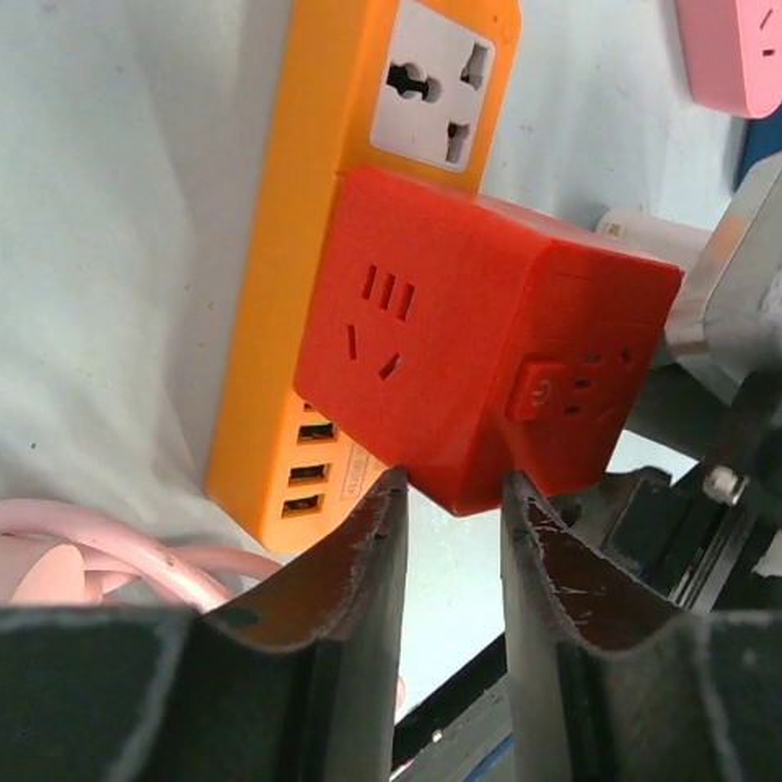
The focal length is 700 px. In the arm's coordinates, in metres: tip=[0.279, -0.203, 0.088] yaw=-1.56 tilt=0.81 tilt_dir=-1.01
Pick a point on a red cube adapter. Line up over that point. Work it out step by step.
Red cube adapter: at (484, 329)
Going straight down, the gripper lands at: (455, 481)
Gap right in the image ≈ 0.006 m
Gap up in the image ≈ 0.033 m
Image right, in the arm's axes = (cos(yaw), sin(yaw)) = (cos(-1.56), sin(-1.56)) = (0.011, -1.000)
Image up, in the arm's axes = (-sin(yaw), cos(yaw)) = (1.000, 0.011)
Move = gap right × image right + gap up × image up = 0.006 × (0.011, -1.000) + 0.033 × (1.000, 0.011) = (0.033, -0.006) m
Target = tip + move = (0.279, -0.203) + (0.033, -0.006) = (0.312, -0.209) m
Length of the move = √(0.033² + (-0.006)²) = 0.034 m
Already lined up (within 0.02 m)? 0.034 ≥ 0.02, so no
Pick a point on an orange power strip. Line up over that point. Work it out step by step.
Orange power strip: at (398, 64)
Going straight down, the gripper lands at: (455, 481)
Gap right in the image ≈ 0.028 m, after correcting for the viewing angle (in raw pixels, the point is left of the landing spot)
Gap up in the image ≈ 0.078 m
Image right, in the arm's axes = (cos(yaw), sin(yaw)) = (cos(-1.56), sin(-1.56)) = (0.011, -1.000)
Image up, in the arm's axes = (-sin(yaw), cos(yaw)) = (1.000, 0.011)
Move = gap right × image right + gap up × image up = 0.028 × (0.011, -1.000) + 0.078 × (1.000, 0.011) = (0.078, -0.027) m
Target = tip + move = (0.279, -0.203) + (0.078, -0.027) = (0.357, -0.230) m
Length of the move = √(0.078² + (-0.027)²) = 0.083 m
Already lined up (within 0.02 m)? 0.083 ≥ 0.02, so no
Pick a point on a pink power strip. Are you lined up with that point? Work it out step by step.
Pink power strip: at (748, 36)
Going straight down, the gripper lands at: (455, 481)
Gap right in the image ≈ 0.193 m
Gap up in the image ≈ 0.082 m
Image right, in the arm's axes = (cos(yaw), sin(yaw)) = (cos(-1.56), sin(-1.56)) = (0.011, -1.000)
Image up, in the arm's axes = (-sin(yaw), cos(yaw)) = (1.000, 0.011)
Move = gap right × image right + gap up × image up = 0.193 × (0.011, -1.000) + 0.082 × (1.000, 0.011) = (0.084, -0.192) m
Target = tip + move = (0.279, -0.203) + (0.084, -0.192) = (0.363, -0.395) m
Length of the move = √(0.084² + (-0.192)²) = 0.210 m
Lined up (within 0.02 m)? 0.210 ≥ 0.02, so no
